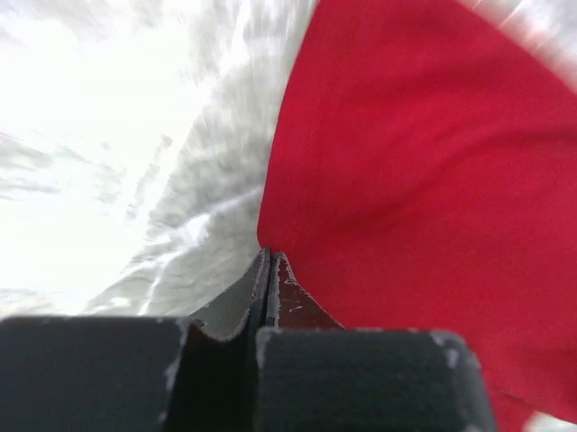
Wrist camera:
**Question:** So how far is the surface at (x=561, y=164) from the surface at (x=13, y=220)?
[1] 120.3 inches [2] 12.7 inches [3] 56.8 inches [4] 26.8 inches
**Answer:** [2] 12.7 inches

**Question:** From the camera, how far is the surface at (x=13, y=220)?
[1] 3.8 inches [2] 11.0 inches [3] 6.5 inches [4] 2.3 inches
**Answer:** [3] 6.5 inches

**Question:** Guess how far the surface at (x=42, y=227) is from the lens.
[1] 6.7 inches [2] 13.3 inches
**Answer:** [1] 6.7 inches

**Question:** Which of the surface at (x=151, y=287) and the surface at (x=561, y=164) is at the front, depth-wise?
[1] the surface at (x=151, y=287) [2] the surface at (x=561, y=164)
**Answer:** [1] the surface at (x=151, y=287)

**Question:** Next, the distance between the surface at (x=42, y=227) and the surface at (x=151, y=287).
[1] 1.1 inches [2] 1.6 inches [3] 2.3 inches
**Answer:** [3] 2.3 inches

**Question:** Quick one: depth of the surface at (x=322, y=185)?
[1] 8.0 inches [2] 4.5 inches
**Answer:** [1] 8.0 inches

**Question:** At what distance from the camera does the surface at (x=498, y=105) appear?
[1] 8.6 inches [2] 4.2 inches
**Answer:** [1] 8.6 inches

